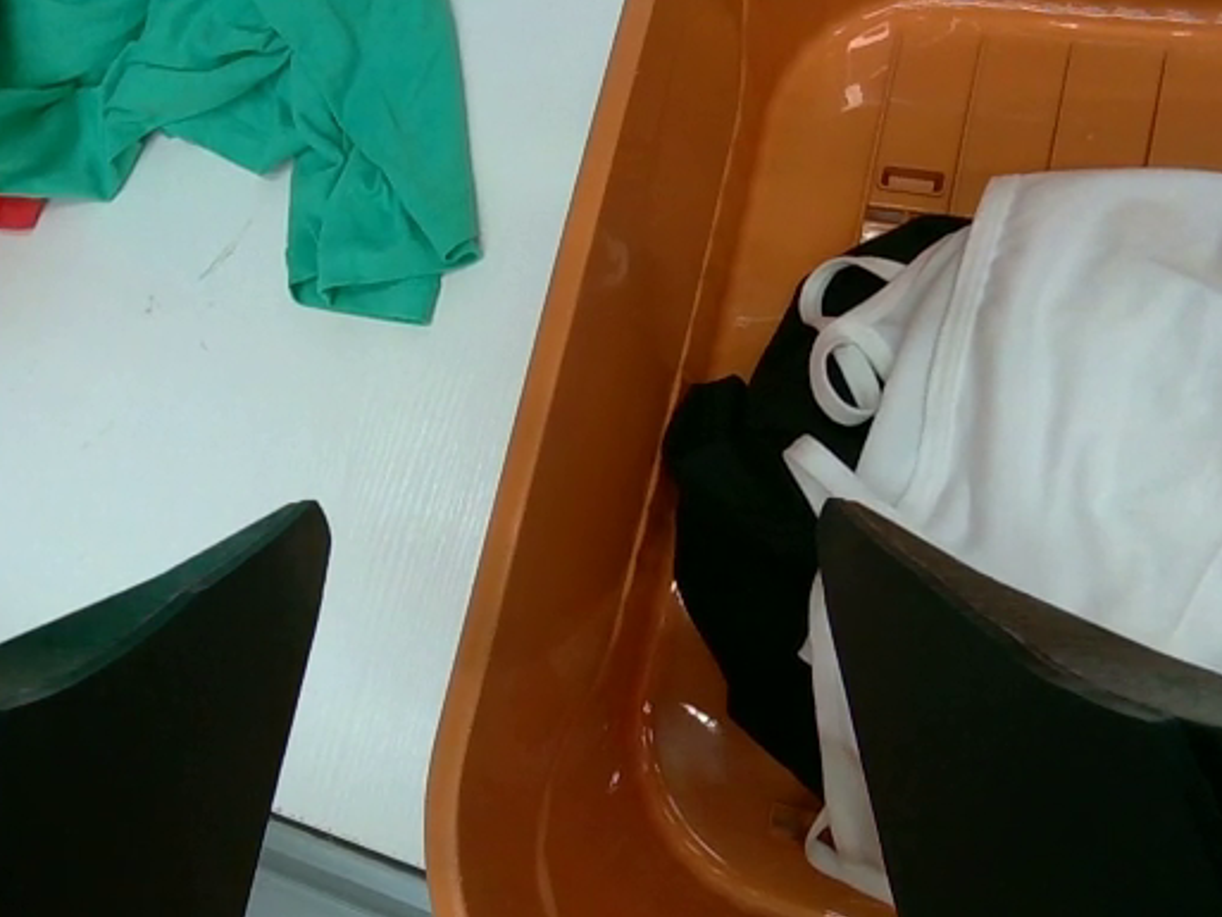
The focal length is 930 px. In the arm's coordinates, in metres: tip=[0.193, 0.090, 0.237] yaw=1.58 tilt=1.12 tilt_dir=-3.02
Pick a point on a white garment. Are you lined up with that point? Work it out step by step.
White garment: pixel (1099, 377)
Where the gripper would land if lowered vertically: (699, 578)
Error right in the image ~ 0.115 m
Error up in the image ~ 0.048 m
Image right, in the arm's axes = (cos(yaw), sin(yaw)) = (cos(1.58), sin(1.58)) = (-0.009, 1.000)
Image up, in the arm's axes = (-sin(yaw), cos(yaw)) = (-1.000, -0.009)
Move = error right * image right + error up * image up = 0.115 * (-0.009, 1.000) + 0.048 * (-1.000, -0.009) = (-0.049, 0.115) m
Goal = tip + move = (0.193, 0.090) + (-0.049, 0.115) = (0.144, 0.205) m
Distance to move = sqrt((-0.049)**2 + 0.115**2) = 0.125 m
Lined up (within 0.02 m)? 0.125 >= 0.02, so no
